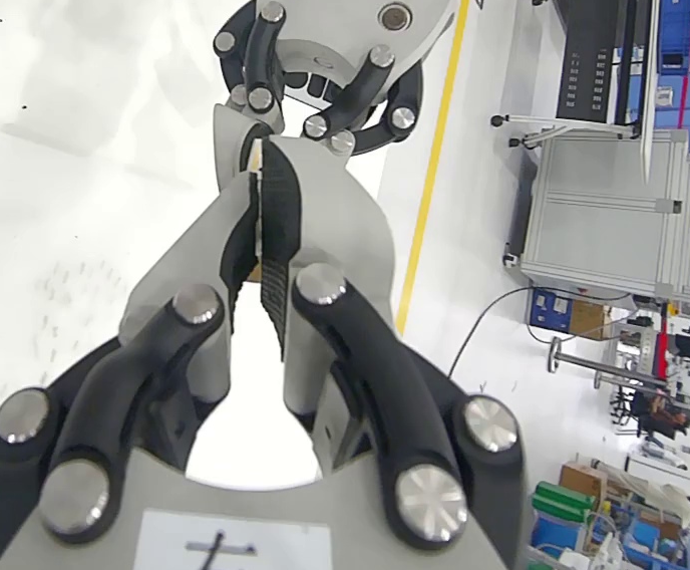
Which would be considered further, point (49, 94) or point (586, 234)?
point (586, 234)

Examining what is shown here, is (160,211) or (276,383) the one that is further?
(276,383)

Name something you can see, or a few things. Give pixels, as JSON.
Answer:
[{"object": "thin flat key", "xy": [261, 235]}]

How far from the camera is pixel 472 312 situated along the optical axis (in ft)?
9.662

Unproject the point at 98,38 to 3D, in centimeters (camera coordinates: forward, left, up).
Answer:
(27.1, 16.1, 16.3)

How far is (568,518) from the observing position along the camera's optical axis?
455.0cm

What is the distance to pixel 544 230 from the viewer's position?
3.141 m

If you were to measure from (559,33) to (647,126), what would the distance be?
5.101 feet

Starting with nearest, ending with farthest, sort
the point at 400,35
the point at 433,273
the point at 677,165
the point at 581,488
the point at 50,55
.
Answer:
the point at 400,35 < the point at 50,55 < the point at 433,273 < the point at 677,165 < the point at 581,488

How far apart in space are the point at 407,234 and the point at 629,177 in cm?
154.3

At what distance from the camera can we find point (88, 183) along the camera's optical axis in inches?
11.49

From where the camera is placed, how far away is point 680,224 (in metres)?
2.787

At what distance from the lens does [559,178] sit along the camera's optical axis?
10.214 ft

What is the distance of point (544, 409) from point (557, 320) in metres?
1.143

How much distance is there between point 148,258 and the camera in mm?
345

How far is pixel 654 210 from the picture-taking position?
9.344 ft

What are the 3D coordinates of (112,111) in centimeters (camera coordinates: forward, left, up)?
(29.3, 15.6, 11.7)

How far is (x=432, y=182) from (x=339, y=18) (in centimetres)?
220.2
